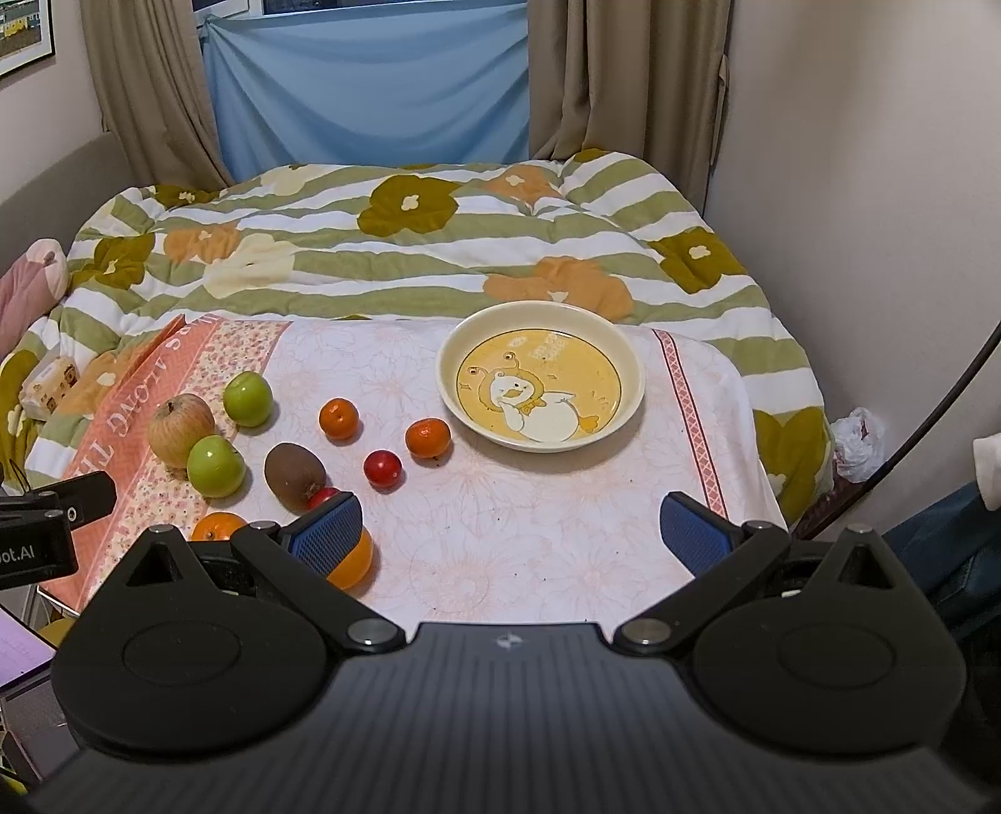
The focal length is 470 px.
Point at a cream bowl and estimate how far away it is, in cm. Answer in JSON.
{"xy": [564, 323], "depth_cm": 51.1}
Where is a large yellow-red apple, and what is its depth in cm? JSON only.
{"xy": [182, 419], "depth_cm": 35.0}
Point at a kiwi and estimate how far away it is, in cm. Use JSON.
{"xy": [293, 473], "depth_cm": 35.0}
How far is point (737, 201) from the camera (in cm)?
124.0
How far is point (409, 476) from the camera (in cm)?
39.3
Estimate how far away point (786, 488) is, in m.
0.663
